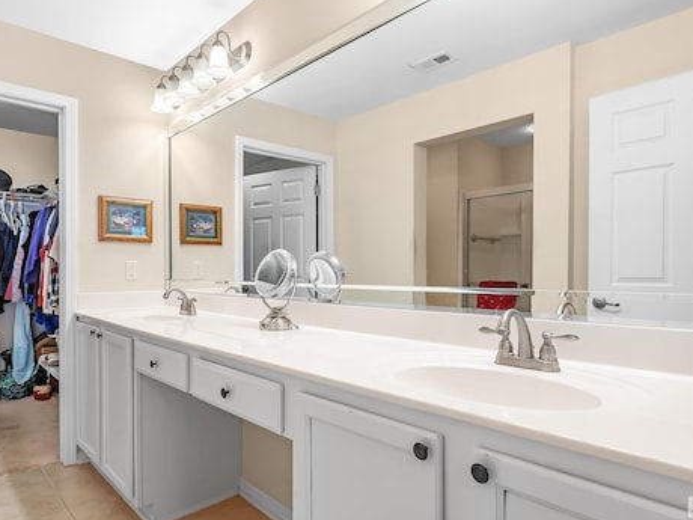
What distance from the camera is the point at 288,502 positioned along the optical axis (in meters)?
1.90

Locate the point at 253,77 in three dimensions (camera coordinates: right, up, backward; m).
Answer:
(-0.44, 0.87, -2.12)

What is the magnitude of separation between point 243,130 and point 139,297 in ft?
3.84

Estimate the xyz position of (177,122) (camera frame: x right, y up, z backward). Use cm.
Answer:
(-103, 83, -267)

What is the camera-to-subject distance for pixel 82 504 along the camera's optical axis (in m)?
1.99

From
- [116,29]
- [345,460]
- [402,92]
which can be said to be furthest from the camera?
[116,29]

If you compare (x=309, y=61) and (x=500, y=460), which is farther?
(x=309, y=61)

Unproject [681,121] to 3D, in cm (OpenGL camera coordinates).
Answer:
(71, 30, -103)

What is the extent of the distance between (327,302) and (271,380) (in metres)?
0.68

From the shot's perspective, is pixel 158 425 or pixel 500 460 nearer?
pixel 500 460

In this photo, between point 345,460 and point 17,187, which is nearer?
point 345,460

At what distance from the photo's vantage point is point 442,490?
0.82m

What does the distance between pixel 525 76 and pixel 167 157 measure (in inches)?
85.6

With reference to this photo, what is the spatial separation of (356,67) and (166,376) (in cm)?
131

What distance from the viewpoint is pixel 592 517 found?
2.17ft

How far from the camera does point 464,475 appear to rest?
2.62 ft

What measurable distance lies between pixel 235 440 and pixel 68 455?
1023mm

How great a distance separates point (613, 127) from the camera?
44.7 inches

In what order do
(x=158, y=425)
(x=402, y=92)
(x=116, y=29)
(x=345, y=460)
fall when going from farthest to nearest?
(x=116, y=29), (x=158, y=425), (x=402, y=92), (x=345, y=460)

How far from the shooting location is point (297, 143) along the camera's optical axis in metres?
1.95

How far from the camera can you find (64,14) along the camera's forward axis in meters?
2.09

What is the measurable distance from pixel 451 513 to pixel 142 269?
7.58 ft

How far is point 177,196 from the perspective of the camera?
8.71 feet
